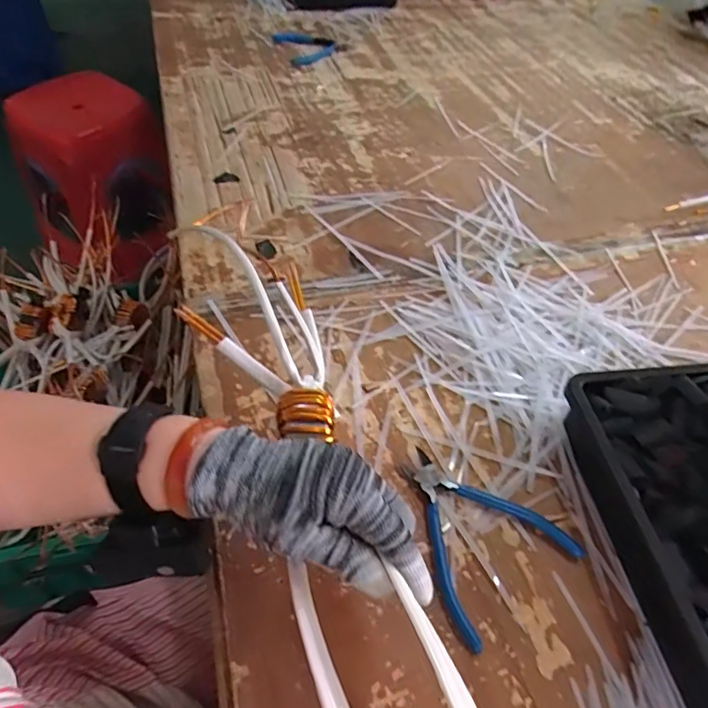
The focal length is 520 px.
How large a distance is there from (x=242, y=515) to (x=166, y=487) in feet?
0.17

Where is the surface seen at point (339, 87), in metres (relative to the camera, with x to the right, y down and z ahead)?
(-0.025, -0.459, 0.888)

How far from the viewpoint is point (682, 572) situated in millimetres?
359

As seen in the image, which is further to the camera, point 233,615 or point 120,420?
point 233,615

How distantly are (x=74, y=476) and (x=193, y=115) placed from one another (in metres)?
0.63

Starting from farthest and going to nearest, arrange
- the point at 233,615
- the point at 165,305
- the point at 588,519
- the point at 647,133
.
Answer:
the point at 165,305
the point at 647,133
the point at 588,519
the point at 233,615

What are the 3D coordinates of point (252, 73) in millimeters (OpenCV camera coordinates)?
(-173, -478, 879)

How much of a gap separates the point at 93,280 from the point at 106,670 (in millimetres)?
752

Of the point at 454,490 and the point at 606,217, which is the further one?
the point at 606,217

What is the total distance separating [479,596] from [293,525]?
0.19 m

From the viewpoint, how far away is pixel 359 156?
29.47 inches

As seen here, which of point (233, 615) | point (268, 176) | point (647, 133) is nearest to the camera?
point (233, 615)

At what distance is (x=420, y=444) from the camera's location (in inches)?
18.18

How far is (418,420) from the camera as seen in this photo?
1.566 ft

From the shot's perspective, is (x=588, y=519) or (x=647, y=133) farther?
(x=647, y=133)

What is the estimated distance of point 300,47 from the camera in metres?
0.97

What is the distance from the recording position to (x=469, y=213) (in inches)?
26.55

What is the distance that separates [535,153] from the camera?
78.0cm

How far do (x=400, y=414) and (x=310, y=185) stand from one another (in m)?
0.37

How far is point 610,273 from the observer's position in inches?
24.25

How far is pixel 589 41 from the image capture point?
107.5 centimetres

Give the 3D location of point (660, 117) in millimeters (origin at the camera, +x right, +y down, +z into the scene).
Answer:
(526, -406, 885)

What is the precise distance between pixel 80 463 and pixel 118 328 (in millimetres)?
677
